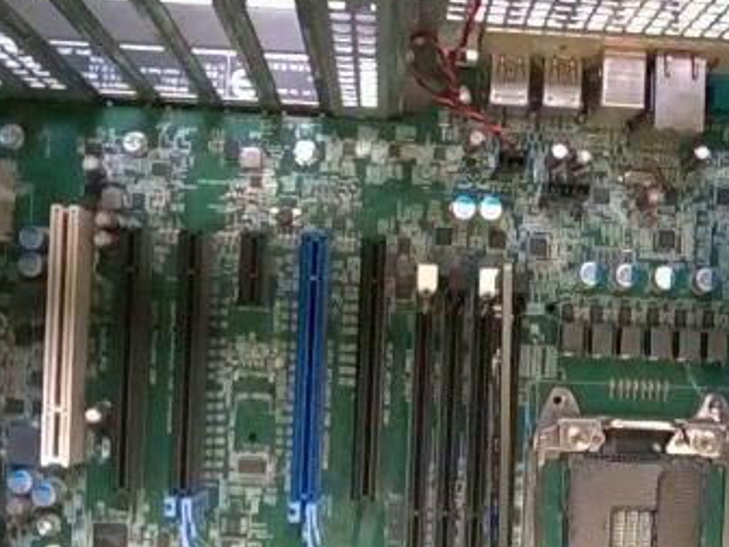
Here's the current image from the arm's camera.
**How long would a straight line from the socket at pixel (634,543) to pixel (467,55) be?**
roughly 6.9 in

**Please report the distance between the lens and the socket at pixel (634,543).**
11.3 in.

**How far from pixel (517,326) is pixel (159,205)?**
Roughly 5.2 in in a straight line.

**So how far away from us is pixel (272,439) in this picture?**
Looks like 11.7 in.

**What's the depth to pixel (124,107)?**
Around 12.3 in.

